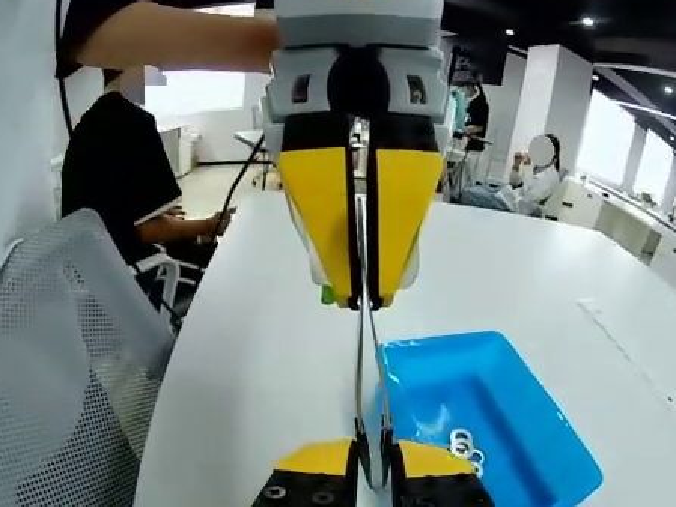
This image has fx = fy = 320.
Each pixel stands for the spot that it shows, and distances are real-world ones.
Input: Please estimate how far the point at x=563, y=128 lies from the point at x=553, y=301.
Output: approximately 4094 millimeters
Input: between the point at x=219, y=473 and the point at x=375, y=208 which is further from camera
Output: the point at x=219, y=473
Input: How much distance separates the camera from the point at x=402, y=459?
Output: approximately 83 millimeters
